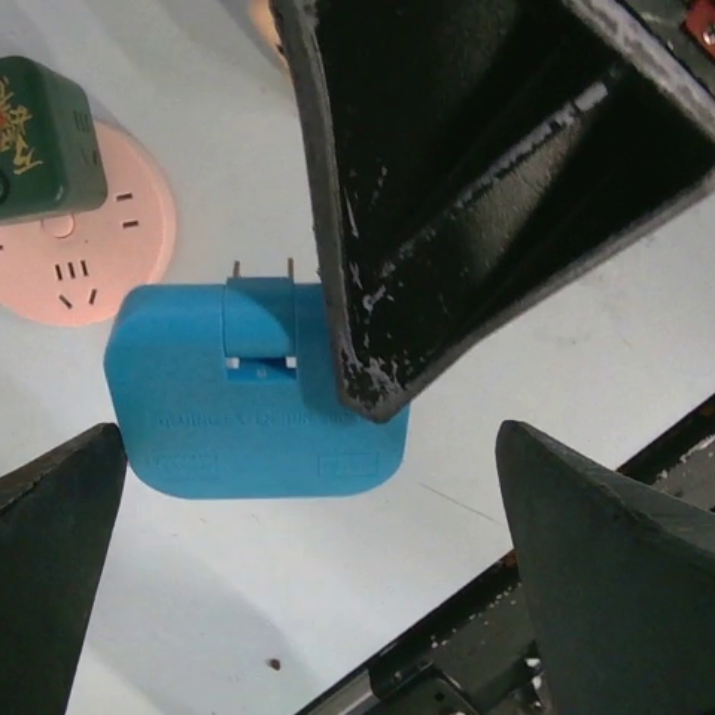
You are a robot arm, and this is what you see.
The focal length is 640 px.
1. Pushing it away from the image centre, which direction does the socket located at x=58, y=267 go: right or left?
left
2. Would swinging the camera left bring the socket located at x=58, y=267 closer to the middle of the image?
yes
